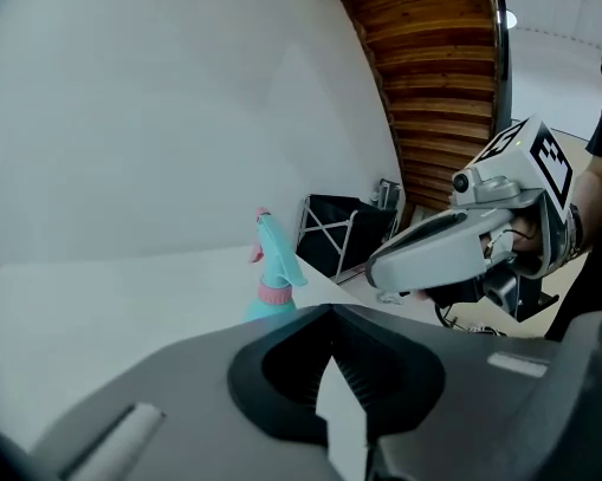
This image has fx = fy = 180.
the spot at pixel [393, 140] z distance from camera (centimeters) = 197
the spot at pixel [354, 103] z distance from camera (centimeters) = 135
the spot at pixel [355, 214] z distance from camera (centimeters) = 113
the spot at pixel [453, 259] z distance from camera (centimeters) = 9
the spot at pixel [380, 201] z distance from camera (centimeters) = 203
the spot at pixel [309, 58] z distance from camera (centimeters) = 92
